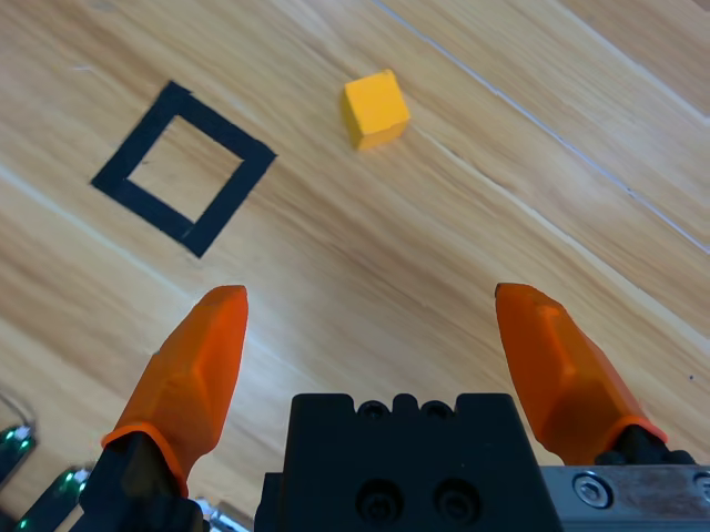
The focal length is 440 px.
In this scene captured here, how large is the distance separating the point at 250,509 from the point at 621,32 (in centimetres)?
51.0

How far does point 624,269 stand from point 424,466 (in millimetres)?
377

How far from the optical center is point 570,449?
4.07 inches

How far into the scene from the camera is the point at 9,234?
32.3 cm

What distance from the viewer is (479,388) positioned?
0.35 m

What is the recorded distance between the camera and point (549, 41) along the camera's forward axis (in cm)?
37.4

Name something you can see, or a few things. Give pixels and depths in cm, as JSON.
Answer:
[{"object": "yellow cube", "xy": [374, 108], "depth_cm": 31.5}]

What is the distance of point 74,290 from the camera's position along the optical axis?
0.33 metres

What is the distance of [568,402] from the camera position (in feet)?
0.34

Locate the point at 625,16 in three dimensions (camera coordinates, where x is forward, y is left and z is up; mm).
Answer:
(382, -240, 231)

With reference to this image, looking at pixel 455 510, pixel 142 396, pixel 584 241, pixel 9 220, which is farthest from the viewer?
pixel 584 241

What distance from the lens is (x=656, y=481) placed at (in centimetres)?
7.4

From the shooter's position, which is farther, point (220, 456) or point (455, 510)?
point (220, 456)

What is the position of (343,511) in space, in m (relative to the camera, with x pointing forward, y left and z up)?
(0.063, 0.002, -0.035)

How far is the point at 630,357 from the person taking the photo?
1.214ft

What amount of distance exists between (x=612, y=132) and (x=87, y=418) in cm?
48.9

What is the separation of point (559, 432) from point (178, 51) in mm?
372

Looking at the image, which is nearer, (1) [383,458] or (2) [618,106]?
(1) [383,458]
